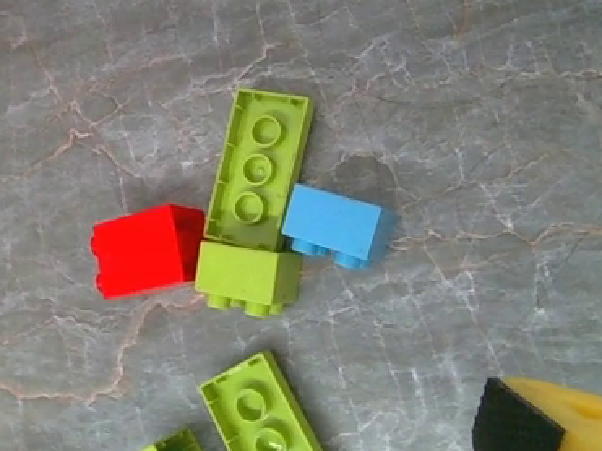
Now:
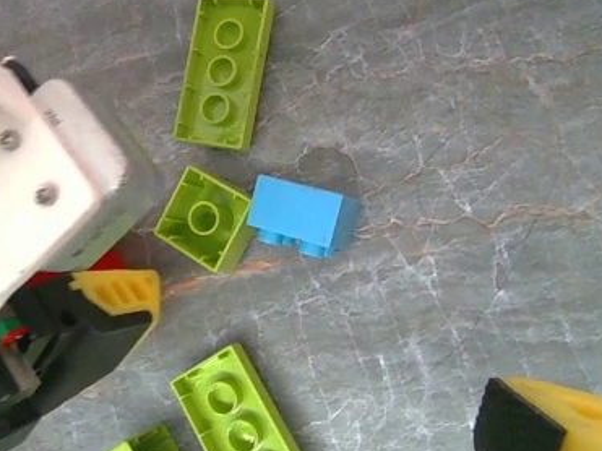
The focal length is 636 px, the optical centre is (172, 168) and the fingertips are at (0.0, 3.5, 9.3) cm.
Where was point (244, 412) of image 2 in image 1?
[272, 420]
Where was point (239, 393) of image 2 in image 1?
[268, 401]
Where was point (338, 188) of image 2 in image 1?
[374, 199]
